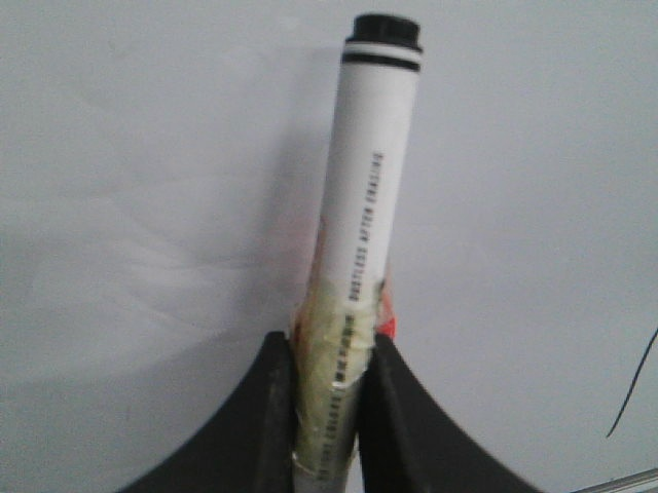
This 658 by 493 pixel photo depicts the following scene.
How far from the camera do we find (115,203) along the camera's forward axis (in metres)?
0.117

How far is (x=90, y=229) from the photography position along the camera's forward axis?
0.386ft

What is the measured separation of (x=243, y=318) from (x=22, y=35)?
84 millimetres

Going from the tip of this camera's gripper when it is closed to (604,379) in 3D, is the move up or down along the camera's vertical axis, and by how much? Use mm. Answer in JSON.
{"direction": "down", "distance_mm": 32}

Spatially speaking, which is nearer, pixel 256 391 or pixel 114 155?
pixel 256 391

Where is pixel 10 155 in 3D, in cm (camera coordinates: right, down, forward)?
(-6.6, -1.5, 10.6)

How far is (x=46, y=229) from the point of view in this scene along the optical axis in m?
0.115

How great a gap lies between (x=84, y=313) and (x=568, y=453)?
21.7 cm

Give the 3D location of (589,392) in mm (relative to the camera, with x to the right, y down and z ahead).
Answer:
(110, 71, 217)

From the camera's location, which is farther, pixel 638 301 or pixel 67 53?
pixel 638 301

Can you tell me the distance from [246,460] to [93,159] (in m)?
0.075

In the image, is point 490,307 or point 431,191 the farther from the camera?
point 490,307

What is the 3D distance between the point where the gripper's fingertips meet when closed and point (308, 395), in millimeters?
16

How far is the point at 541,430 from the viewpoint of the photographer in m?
0.218

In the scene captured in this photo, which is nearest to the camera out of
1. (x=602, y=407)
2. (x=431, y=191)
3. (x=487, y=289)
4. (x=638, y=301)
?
(x=431, y=191)

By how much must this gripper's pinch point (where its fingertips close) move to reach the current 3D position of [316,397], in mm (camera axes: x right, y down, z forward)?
(-2, 1, -16)

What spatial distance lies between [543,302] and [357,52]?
130mm

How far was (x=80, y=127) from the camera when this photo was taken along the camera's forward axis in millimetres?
108

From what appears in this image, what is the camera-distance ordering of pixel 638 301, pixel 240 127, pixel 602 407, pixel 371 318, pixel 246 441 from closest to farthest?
1. pixel 246 441
2. pixel 371 318
3. pixel 240 127
4. pixel 638 301
5. pixel 602 407

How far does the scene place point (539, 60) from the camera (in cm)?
13.6

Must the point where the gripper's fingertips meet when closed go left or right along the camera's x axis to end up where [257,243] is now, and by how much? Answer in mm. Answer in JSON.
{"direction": "left", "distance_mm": 19}

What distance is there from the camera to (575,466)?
24.3 centimetres

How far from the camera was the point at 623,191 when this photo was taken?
0.169 m

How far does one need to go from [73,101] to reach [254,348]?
0.267 ft

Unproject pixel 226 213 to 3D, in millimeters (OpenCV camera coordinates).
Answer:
(-26, -3, 127)

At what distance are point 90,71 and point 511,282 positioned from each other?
0.452ft

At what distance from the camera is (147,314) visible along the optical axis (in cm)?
13.2
